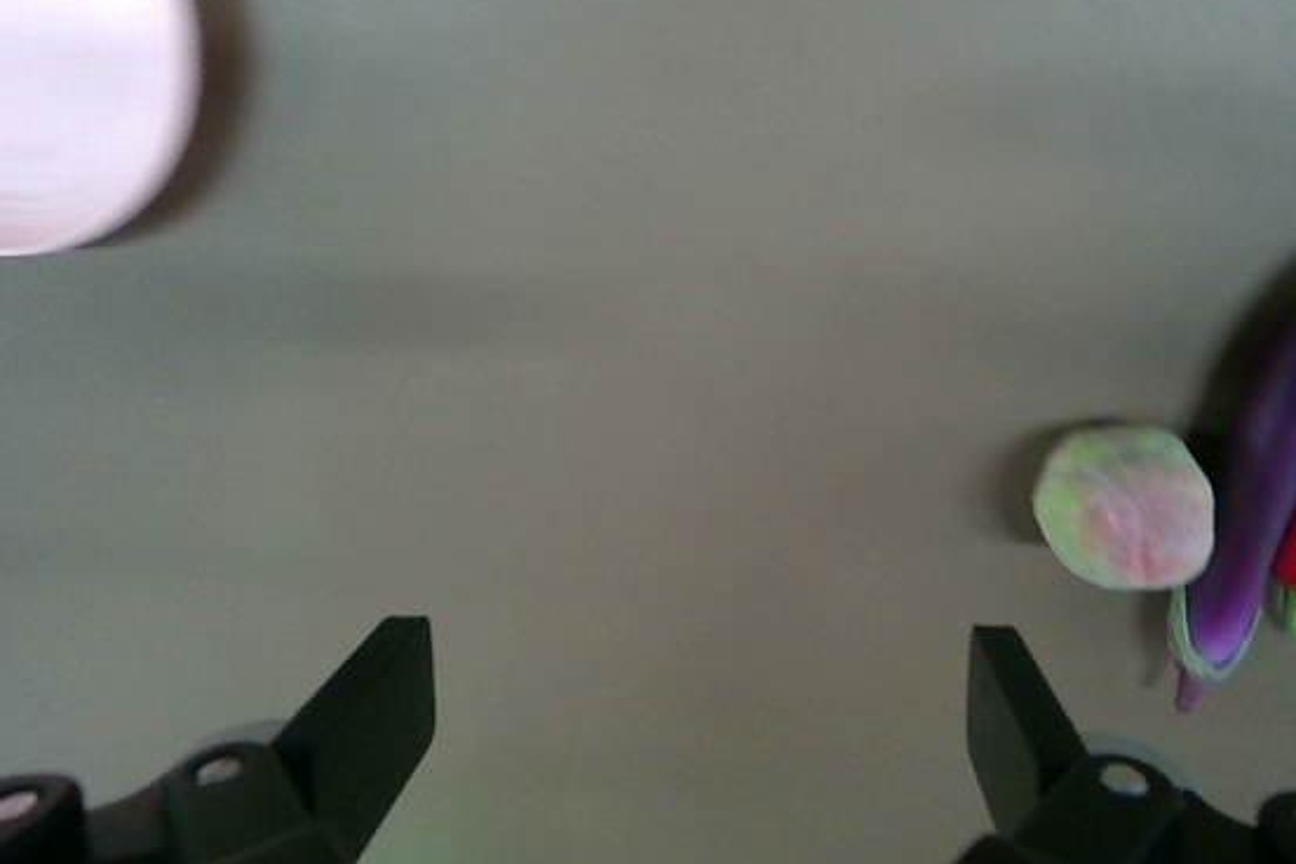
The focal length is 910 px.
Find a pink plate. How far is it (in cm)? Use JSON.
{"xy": [71, 17], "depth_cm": 37.1}
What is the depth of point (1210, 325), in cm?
42.5
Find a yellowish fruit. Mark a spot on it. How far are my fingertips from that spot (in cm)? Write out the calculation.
Where the fingertips would meet: at (701, 675), depth ≈ 16.4 cm
Yellowish fruit: at (1123, 505), depth ≈ 40.1 cm
Ahead = object depth - fingertip depth = 40.1 - 16.4 = 23.7 cm
Right of the fingertips ≈ 17.2 cm
Down from the fingertips ≈ 1.5 cm
Straight-line distance = sqrt(ahead^2 + right^2 + down^2) = sqrt(23.7^2 + 17.2^2 + 1.5^2) = 29.3 cm
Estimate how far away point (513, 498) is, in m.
0.453
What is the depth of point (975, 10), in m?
0.379
